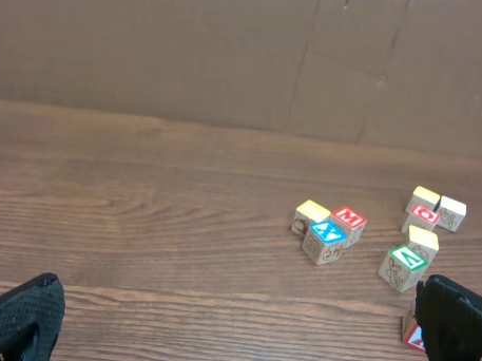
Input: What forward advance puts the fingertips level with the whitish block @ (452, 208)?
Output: About 30.2 cm.
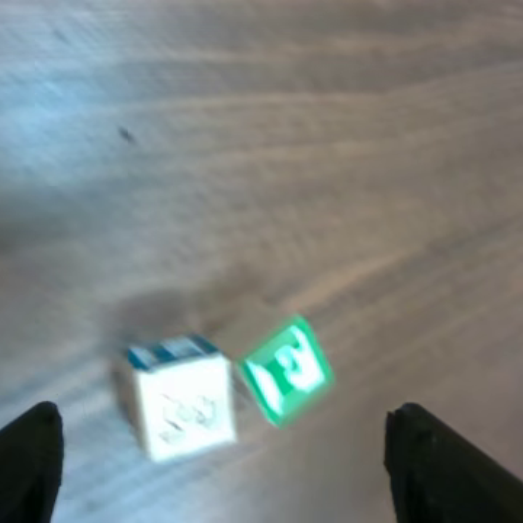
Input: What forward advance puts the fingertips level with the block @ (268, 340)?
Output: About 6.3 cm.
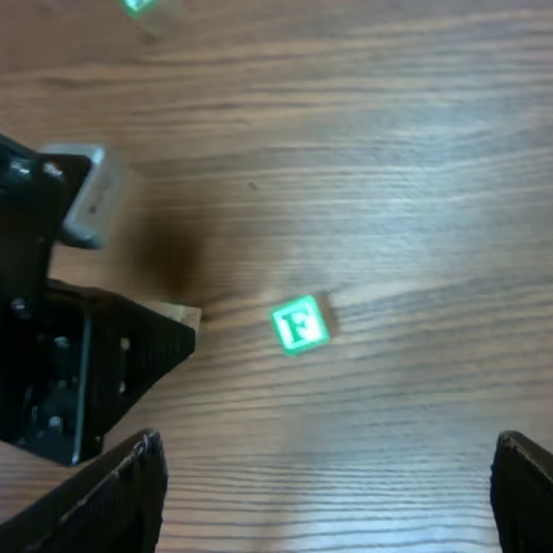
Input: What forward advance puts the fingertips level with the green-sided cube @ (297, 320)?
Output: About 19.0 cm.
